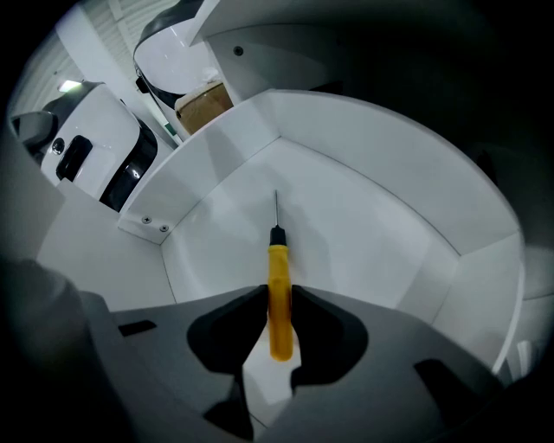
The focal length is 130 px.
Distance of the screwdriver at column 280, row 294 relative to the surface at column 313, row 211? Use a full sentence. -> The 3D distance between the surface at column 313, row 211 and the screwdriver at column 280, row 294 comes to 87mm.
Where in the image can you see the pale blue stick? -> This image doesn't seem to have a pale blue stick in it.
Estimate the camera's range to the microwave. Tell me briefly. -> I can't tell, because I don't see any microwave.
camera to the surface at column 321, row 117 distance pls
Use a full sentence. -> The distance between the lens and the surface at column 321, row 117 is 121mm.
